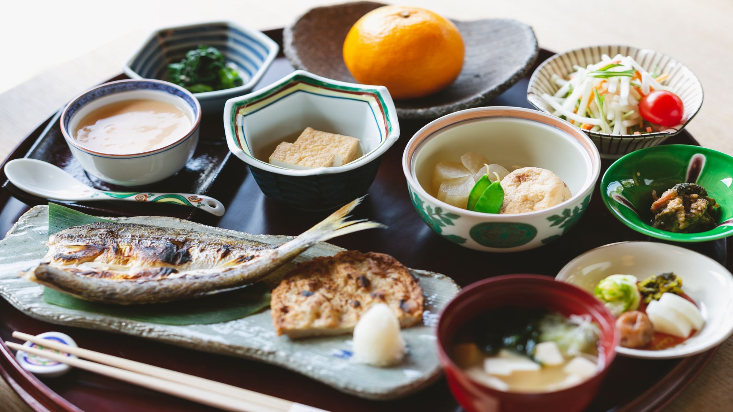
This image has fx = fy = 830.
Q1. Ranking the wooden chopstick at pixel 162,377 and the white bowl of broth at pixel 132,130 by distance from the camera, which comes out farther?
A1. It would be the white bowl of broth.

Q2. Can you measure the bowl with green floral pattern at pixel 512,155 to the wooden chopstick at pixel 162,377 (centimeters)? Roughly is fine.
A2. It comes to 27 cm.

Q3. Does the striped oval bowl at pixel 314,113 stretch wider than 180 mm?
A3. No.

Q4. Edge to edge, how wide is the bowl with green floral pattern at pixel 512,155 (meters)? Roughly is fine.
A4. Just about 0.12 m.

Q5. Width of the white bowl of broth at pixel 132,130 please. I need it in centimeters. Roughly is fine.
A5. Somewhere near 9 cm.

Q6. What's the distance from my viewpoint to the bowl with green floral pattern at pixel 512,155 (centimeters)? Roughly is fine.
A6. Approximately 55 cm.

